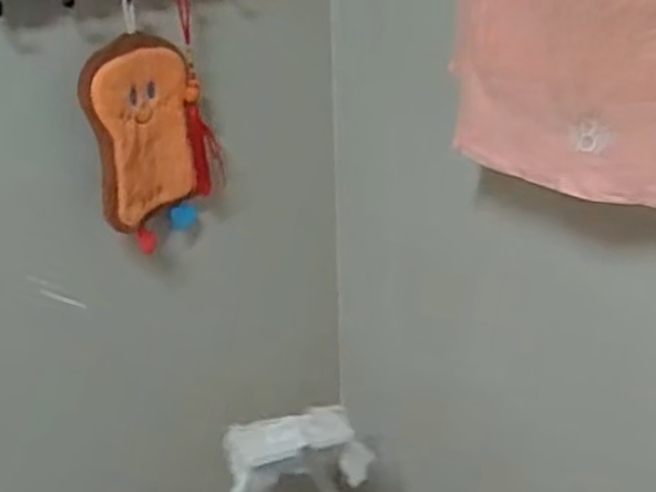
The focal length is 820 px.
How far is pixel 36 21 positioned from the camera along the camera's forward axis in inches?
35.53

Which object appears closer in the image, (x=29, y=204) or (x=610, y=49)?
(x=610, y=49)

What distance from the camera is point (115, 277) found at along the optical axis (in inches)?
47.50

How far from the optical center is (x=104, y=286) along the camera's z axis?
3.930 feet

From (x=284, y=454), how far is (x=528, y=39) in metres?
0.642

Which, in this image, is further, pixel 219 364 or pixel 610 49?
pixel 219 364

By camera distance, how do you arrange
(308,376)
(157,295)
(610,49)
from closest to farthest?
(610,49) < (157,295) < (308,376)

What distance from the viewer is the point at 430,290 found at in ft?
4.090

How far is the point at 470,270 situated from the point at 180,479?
59.7 centimetres

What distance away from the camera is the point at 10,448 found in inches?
46.33

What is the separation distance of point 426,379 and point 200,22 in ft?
2.073

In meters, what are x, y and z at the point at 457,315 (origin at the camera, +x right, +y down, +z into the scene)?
(0.194, 0.104, 1.224)

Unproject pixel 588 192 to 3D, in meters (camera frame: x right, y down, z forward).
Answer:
(0.269, -0.055, 0.829)

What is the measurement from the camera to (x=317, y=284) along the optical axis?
54.07 inches

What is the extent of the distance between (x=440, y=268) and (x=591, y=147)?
44.3 cm

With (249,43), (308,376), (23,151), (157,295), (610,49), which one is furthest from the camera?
(308,376)

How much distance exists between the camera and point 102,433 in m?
1.279

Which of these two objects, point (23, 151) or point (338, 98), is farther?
point (338, 98)

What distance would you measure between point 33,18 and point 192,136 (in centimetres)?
23.2

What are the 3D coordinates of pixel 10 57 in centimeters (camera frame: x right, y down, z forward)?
(-33.9, -20.3, 90.4)

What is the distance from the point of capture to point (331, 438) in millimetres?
1156

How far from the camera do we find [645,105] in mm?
756

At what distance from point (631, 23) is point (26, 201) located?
73.4 cm
